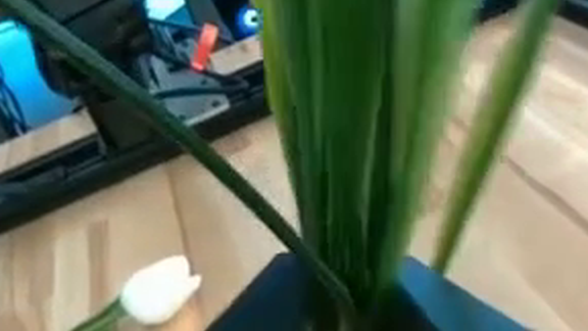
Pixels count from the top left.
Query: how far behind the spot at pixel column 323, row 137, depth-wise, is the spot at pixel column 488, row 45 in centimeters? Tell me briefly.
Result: Looks like 44.9 centimetres.
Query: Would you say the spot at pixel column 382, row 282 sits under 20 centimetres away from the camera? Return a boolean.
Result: True
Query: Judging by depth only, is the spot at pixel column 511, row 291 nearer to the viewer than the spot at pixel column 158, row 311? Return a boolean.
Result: True
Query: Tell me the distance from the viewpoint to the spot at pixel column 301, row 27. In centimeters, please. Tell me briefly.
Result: The spot at pixel column 301, row 27 sits about 9.1 centimetres away.
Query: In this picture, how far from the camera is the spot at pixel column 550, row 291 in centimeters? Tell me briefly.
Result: Estimated at 32.7 centimetres.
